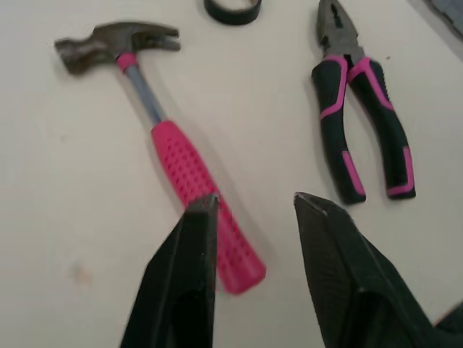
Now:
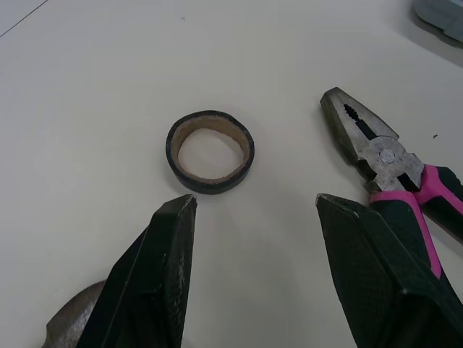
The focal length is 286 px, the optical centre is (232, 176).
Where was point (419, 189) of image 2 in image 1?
[353, 66]
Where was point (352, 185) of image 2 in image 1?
[314, 57]
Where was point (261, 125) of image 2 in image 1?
[270, 0]
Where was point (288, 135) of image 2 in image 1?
[285, 13]
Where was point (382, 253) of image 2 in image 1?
on the gripper
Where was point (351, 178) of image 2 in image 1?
[315, 53]
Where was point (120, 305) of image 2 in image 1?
on the gripper
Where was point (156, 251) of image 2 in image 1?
on the gripper
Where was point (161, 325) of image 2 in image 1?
on the gripper
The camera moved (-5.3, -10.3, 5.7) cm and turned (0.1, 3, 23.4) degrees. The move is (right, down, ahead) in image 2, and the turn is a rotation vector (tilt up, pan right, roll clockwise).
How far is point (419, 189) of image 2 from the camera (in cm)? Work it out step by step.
Match in image 1: (353, 66)
Lens distortion: small
Without the rotation = (353, 66) rotated by (-0.1, -3, -23.4) degrees = (284, 33)
Shift in y = 33 - 189 = -156 px
Pixels from centre = 33 - 176 = -143 px
Depth = (focal length · move down - pixels from centre · move ahead) / shift = (286 · (-10.3) - (-143) · 5.7) / (-156) = (-2945.8 - (-815.1)) / (-156) = -2130.7 / (-156) = 13.7 cm
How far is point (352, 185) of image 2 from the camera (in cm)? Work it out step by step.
Match in image 1: (314, 57)
Lens distortion: small
Without the rotation = (314, 57) rotated by (-0.1, -3, -23.4) degrees = (245, 39)
Shift in y = 39 - 185 = -146 px
Pixels from centre = 39 - 176 = -137 px
Depth = (focal length · move down - pixels from centre · move ahead) / shift = (286 · (-10.3) - (-137) · 5.7) / (-146) = (-2945.8 - (-780.9)) / (-146) = -2164.9 / (-146) = 14.8 cm
